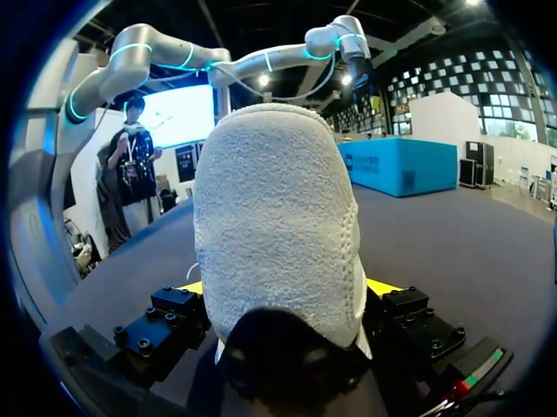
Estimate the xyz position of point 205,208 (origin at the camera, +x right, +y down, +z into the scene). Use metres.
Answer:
(-0.029, -0.002, 0.058)

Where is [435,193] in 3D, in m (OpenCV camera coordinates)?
(0.392, -0.055, 0.380)

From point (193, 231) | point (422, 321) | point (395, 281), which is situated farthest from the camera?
point (193, 231)

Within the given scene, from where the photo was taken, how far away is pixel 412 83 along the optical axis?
3615 millimetres

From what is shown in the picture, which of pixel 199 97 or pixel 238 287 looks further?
pixel 199 97

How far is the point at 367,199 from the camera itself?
39.5 centimetres

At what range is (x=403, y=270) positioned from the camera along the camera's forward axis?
15.0 cm

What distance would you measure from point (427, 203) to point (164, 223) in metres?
0.625

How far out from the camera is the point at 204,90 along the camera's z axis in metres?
1.456

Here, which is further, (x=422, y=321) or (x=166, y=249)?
(x=166, y=249)

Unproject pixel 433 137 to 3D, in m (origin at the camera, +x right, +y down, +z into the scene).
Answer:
(4.105, -2.180, 3.717)

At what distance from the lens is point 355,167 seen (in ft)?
1.819

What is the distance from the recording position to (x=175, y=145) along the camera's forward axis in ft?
4.927

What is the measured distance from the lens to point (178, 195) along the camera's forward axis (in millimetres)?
3999

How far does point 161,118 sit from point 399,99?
632.4 centimetres

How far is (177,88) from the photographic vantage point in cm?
130.1

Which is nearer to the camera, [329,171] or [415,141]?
[329,171]

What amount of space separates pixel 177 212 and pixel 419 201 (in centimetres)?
64.2

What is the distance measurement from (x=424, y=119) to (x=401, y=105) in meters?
0.977

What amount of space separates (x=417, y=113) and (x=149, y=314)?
6.292m

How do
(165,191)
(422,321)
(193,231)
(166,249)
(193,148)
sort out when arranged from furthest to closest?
1. (193,148)
2. (165,191)
3. (193,231)
4. (166,249)
5. (422,321)

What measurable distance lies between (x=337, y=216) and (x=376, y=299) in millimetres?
50

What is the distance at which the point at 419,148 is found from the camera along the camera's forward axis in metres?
0.343
